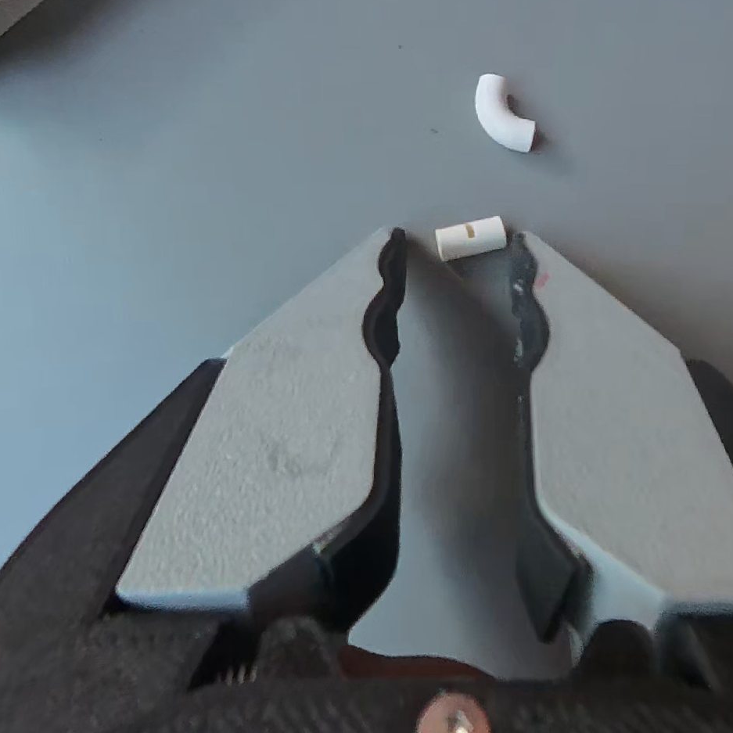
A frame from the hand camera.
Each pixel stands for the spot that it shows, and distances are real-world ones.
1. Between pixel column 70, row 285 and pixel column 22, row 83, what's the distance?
5.2 centimetres
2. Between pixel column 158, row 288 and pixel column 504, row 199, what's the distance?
8.7 centimetres
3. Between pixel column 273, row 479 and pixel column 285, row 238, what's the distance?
8.8 centimetres
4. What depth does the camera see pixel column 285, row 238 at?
15.6 centimetres
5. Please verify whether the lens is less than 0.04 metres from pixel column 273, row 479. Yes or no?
No
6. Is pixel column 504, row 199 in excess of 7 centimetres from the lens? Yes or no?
Yes
